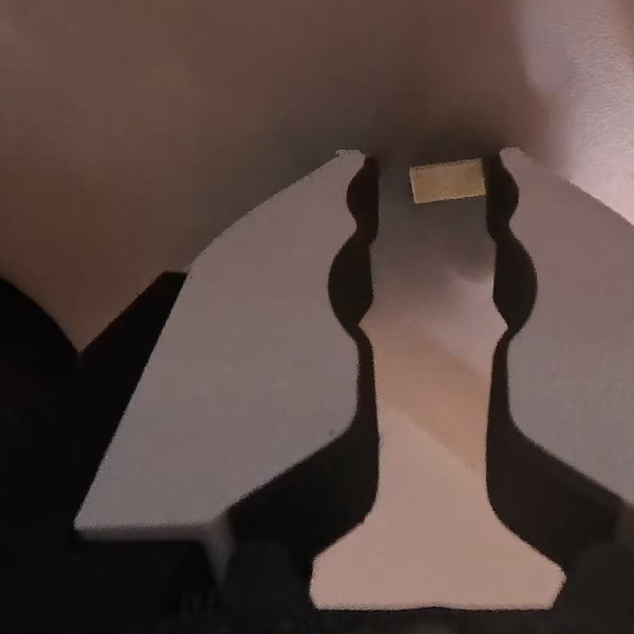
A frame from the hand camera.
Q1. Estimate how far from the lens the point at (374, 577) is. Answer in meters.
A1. 0.225

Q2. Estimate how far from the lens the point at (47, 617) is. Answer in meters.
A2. 0.066

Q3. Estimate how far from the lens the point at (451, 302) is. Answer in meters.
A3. 0.162

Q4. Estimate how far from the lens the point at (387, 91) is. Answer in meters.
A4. 0.133

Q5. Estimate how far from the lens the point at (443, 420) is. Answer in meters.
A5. 0.184

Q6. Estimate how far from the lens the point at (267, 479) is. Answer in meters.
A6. 0.072

